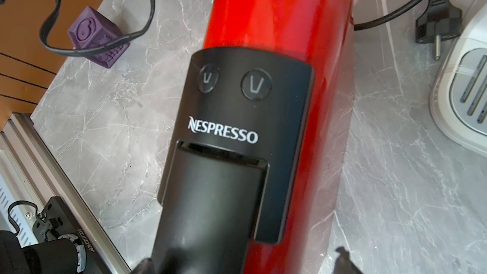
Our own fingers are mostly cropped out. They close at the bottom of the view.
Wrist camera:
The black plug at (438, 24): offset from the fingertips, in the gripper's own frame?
7.3 inches right, 2.8 inches up, 7.6 inches forward
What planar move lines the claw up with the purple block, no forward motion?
9.3 inches left, 2.2 inches up
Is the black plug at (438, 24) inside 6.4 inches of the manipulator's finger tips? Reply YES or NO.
NO
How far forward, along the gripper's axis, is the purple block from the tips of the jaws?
12.9 inches
